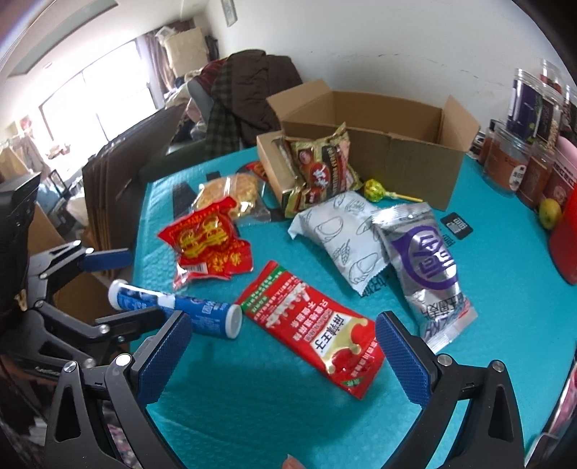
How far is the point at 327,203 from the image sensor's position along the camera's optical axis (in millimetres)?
207

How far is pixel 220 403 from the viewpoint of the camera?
0.135 m

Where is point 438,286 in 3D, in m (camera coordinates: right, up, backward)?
(0.116, -0.030, -0.137)

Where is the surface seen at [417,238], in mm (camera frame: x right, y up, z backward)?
(102, 6, -149)

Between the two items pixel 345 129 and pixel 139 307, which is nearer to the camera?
pixel 139 307

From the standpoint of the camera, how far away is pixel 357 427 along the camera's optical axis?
0.110m

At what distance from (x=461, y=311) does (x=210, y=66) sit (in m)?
1.021

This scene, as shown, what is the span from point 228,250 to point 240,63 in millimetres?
822

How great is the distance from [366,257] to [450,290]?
74 millimetres

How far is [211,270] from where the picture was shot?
0.210m

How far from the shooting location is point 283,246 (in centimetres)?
23.0

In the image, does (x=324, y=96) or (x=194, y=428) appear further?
(x=324, y=96)

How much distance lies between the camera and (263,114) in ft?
2.450

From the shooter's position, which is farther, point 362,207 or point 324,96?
point 324,96

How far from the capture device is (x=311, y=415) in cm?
12.4

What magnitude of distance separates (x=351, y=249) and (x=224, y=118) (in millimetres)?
770

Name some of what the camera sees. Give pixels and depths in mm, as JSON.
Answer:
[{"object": "white packet", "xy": [343, 238], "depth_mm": 180}, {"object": "open cardboard box", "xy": [397, 152], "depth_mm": 205}, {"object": "teal mat", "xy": [252, 397], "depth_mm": 137}]

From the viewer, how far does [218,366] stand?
0.156 m
